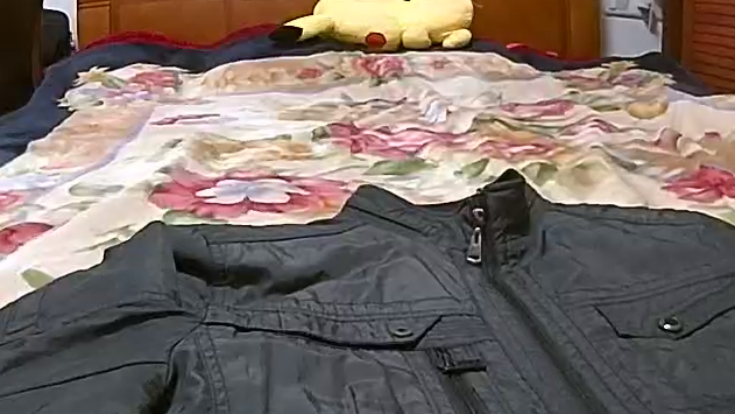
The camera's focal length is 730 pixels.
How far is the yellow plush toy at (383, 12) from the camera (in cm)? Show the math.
Physical span ≈ 37.5 cm
Edge pixels: (315, 9), (472, 16)
Span in the image = √((472 − 315)² + (16 − 9)²) = 157 px
Depth = focal length × physical span ÷ span in the image = 730 × 37.5 ÷ 157 = 174.4 cm
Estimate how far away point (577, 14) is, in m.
1.825
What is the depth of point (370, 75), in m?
1.518
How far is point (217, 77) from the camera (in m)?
1.508
